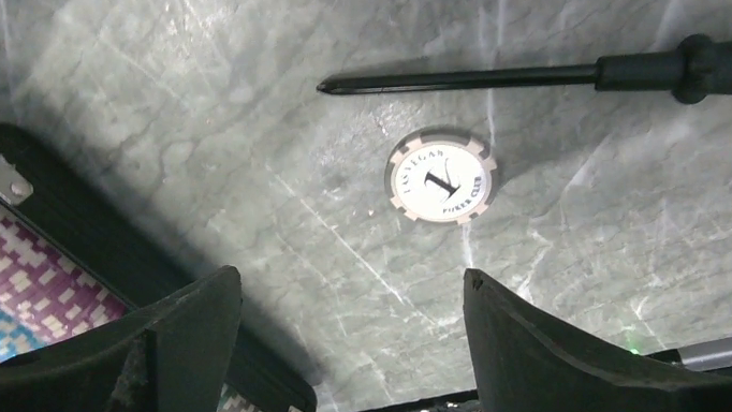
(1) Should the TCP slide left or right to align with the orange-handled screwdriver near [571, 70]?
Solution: Right
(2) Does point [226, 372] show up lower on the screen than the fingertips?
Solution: Yes
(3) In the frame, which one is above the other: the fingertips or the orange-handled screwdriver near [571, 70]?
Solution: The orange-handled screwdriver near [571, 70]
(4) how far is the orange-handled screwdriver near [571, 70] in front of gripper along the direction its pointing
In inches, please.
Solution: Approx. 1.2 in
